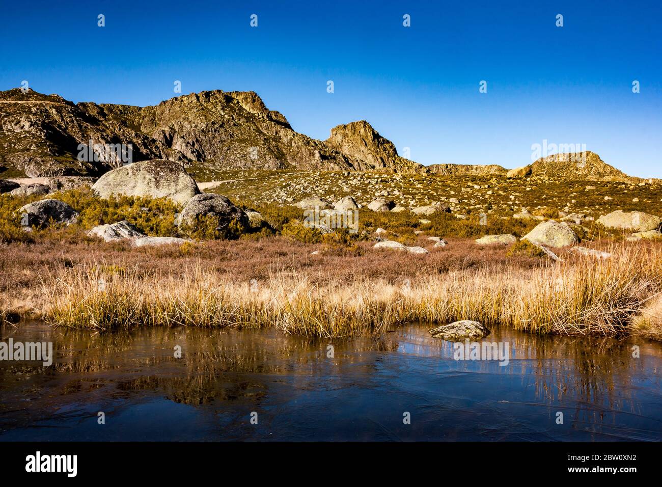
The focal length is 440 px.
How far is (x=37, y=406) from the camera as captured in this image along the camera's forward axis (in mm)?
4273

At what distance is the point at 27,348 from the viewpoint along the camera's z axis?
6336mm

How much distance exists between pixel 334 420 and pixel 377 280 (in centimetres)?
676

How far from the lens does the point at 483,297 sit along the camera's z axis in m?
8.50

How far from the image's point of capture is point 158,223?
18031 millimetres

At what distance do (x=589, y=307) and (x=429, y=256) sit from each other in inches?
270

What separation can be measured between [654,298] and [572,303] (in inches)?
67.5

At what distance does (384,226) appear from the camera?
2347 cm

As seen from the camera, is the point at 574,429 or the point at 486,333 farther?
the point at 486,333

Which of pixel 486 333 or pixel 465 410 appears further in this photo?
pixel 486 333

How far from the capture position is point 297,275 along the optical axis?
33.6 ft

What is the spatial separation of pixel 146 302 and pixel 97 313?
84 cm

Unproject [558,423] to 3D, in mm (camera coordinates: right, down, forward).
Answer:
(2120, 1678, 4059)

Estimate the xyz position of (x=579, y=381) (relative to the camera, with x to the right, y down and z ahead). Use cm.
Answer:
(295, 164, 516)

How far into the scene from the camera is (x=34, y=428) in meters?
3.82

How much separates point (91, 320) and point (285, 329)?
337cm

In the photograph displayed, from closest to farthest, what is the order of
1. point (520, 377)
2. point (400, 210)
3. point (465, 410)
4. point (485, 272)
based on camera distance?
point (465, 410), point (520, 377), point (485, 272), point (400, 210)

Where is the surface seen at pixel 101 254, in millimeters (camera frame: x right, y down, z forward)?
(-6730, 320, 12742)

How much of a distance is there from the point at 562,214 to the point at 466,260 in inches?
686

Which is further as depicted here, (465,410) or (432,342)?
(432,342)

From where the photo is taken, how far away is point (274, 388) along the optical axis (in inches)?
191

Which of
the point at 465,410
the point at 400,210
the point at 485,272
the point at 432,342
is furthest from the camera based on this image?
the point at 400,210

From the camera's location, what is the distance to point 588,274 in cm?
774
